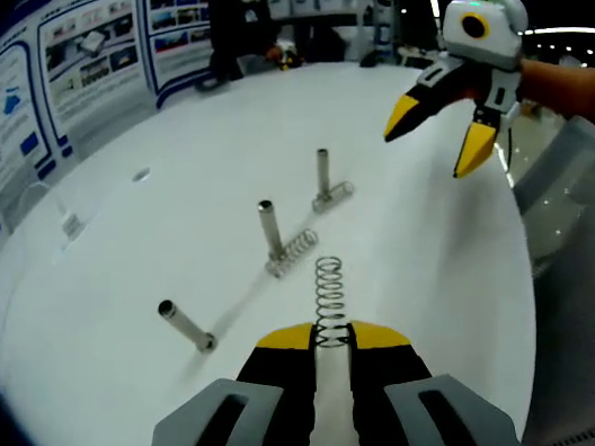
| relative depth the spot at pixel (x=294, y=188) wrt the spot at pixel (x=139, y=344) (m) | 0.130 |
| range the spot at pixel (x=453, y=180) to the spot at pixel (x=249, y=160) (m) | 0.296 |
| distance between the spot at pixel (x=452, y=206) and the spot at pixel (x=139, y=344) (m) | 0.345 |
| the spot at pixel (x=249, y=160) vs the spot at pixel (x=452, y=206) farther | spot at pixel (x=249, y=160) |
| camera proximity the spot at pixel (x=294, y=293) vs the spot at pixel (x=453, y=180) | spot at pixel (x=294, y=293) |
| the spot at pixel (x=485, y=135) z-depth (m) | 0.124 |
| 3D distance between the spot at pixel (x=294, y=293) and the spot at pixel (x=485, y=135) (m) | 0.189 |
